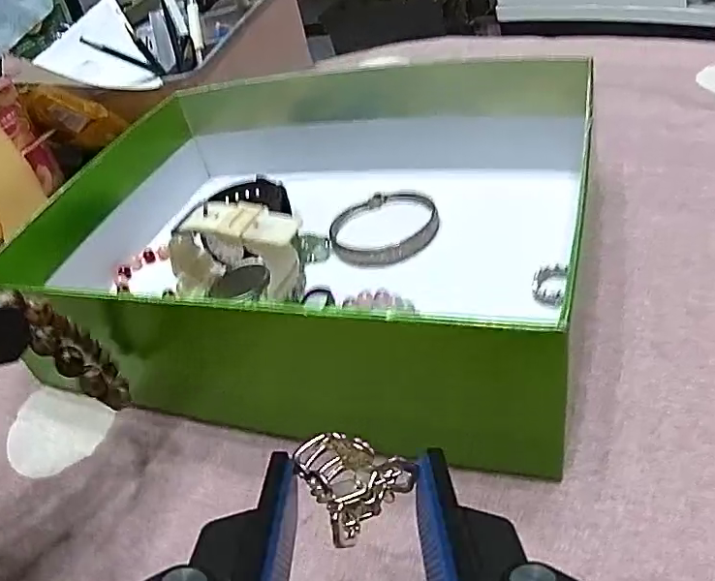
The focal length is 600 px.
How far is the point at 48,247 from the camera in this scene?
30.2cm

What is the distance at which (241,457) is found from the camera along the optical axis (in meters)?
0.230

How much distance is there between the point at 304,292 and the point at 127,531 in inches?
5.58

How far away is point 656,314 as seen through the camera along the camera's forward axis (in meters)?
0.233

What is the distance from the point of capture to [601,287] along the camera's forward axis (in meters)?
0.254

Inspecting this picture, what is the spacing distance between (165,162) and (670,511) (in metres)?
0.358

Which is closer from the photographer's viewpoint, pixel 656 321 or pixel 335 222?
pixel 656 321

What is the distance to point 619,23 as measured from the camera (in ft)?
5.193

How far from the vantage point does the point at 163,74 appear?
1.591 feet

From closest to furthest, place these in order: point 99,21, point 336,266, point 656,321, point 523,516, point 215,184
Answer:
point 523,516, point 656,321, point 336,266, point 215,184, point 99,21

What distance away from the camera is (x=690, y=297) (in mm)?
235

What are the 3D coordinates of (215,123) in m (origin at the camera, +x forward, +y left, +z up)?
(0.393, 0.098, 0.116)

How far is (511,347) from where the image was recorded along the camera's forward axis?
15.2 cm

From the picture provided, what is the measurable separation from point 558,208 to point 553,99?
2.39 inches

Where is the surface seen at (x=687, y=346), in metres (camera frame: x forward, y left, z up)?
(0.216, -0.134, -0.021)

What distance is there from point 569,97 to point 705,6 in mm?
1630

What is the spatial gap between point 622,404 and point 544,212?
130mm

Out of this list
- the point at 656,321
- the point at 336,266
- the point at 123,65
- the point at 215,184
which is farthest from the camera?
the point at 123,65

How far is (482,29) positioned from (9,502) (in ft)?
6.548

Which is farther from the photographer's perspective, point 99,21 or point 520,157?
point 99,21

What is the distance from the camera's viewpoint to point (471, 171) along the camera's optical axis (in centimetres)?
35.0

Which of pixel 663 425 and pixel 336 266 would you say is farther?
pixel 336 266

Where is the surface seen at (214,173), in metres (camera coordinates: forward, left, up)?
(0.424, 0.104, 0.086)
